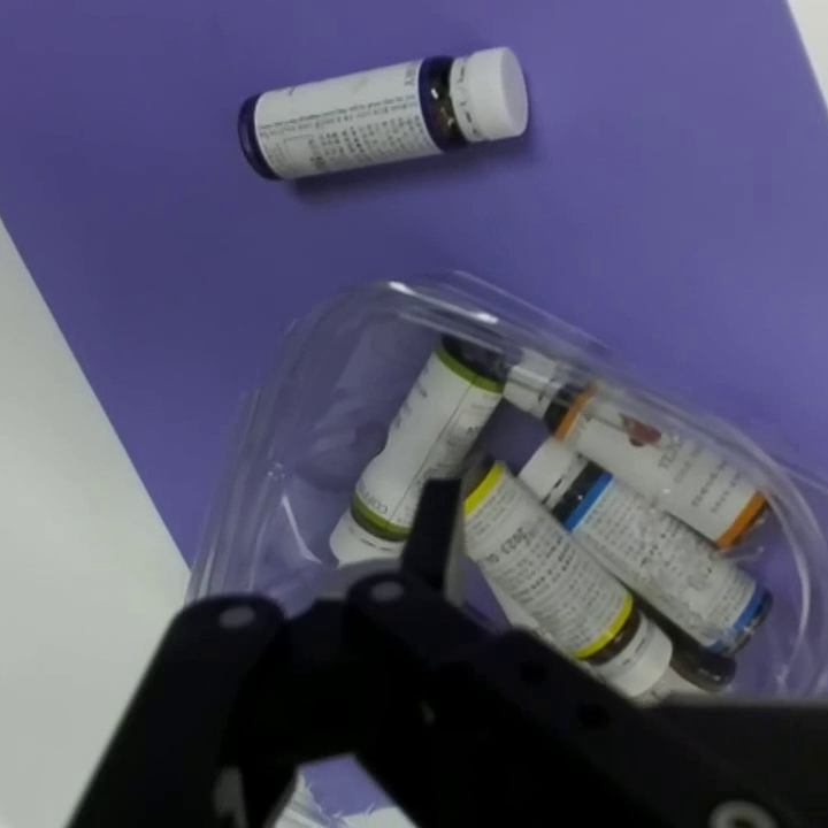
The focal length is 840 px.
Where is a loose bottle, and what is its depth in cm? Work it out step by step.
Position in the image: (383, 114)
Edges: (240, 142), (526, 89)
Span in pixels = sqrt((526 - 240)**2 + (142 - 89)**2) = 291 px
Physical span ~ 8.2 cm
Depth = focal length * physical span / span in pixels = 840 * 8.2 / 291 = 23.7 cm
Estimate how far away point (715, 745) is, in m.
0.086
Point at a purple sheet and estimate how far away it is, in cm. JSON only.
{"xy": [659, 173], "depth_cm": 22.9}
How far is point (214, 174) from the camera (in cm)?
27.0
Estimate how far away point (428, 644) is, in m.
0.102
